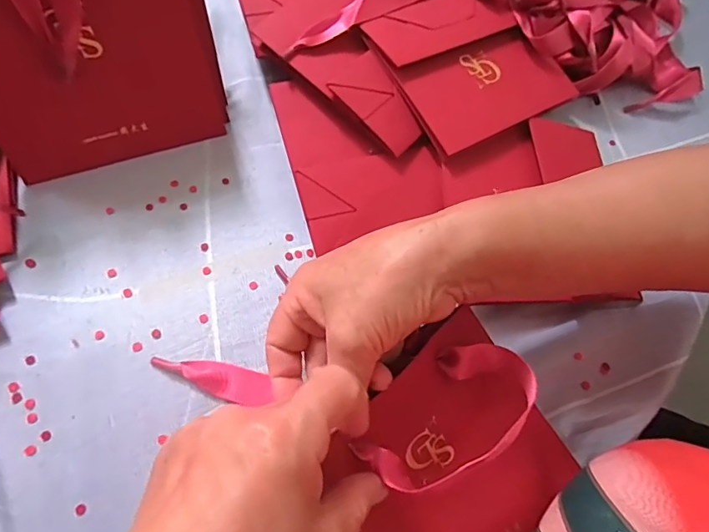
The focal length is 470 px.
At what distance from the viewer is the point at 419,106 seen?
1.069 ft

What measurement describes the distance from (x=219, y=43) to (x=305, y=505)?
36.6 cm

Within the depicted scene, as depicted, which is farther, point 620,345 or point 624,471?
point 620,345

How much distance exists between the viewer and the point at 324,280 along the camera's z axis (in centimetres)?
23.6

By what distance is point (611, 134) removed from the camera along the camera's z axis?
15.26 inches

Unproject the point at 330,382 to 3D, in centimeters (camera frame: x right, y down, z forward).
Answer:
(-0.9, 4.6, 19.0)

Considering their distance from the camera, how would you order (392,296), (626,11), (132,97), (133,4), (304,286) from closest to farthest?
(392,296) < (304,286) < (133,4) < (132,97) < (626,11)

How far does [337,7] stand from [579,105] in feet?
0.721

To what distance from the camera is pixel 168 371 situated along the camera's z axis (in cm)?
28.7

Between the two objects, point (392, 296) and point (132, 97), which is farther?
point (132, 97)

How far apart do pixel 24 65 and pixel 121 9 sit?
0.210ft

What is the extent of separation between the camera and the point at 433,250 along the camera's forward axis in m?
0.217

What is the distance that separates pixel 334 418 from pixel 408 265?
7.4 centimetres

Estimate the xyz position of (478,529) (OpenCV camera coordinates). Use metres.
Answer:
(0.069, 0.145, 0.262)

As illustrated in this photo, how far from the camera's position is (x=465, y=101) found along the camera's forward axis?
1.108 feet

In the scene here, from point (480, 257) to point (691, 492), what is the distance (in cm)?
13.4

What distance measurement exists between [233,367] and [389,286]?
0.124m

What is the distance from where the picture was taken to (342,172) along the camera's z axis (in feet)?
1.055

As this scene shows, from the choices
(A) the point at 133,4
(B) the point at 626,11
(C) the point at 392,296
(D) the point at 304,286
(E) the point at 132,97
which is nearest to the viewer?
(C) the point at 392,296

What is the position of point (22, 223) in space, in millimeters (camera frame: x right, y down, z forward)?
(-218, -28, 315)

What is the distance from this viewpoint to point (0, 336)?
292 millimetres

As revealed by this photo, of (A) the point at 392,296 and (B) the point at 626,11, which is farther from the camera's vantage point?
(B) the point at 626,11

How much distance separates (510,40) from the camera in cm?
36.6
